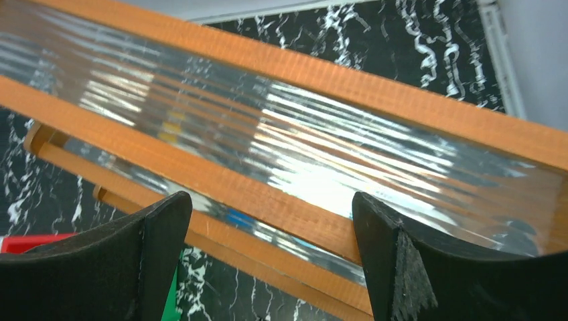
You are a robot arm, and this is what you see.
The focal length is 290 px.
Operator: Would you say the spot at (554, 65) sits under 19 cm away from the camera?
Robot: No.
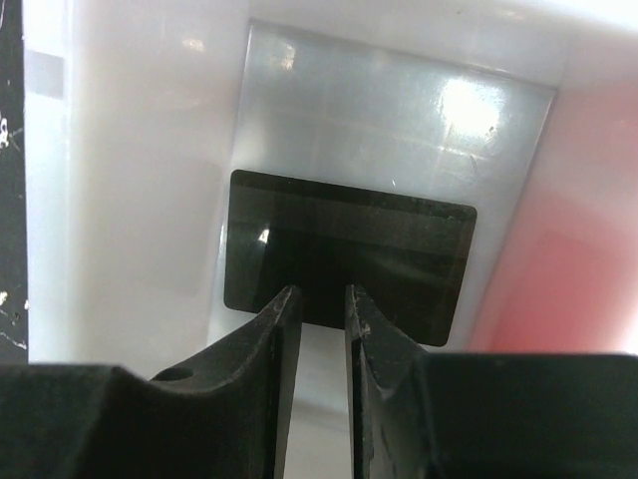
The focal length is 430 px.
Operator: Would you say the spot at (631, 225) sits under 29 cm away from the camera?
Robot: Yes.
